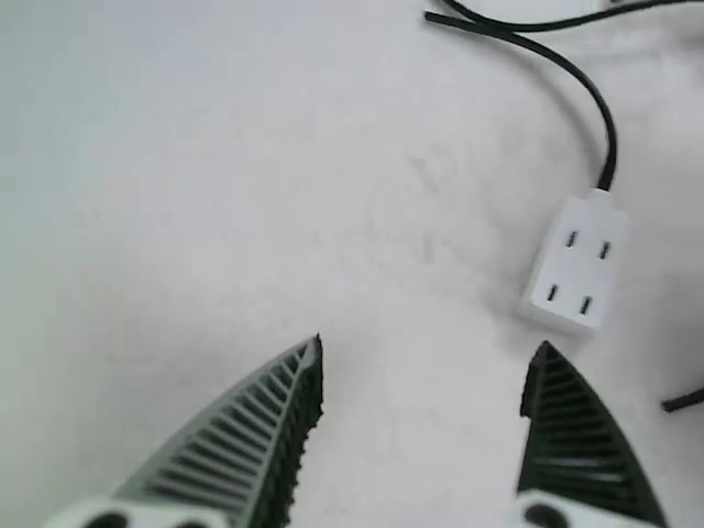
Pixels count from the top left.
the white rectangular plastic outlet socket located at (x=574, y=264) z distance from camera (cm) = 20.3
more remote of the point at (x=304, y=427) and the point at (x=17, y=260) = point at (x=17, y=260)
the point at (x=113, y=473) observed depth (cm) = 23.2
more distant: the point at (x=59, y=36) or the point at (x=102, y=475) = point at (x=59, y=36)
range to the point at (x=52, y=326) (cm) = 25.9
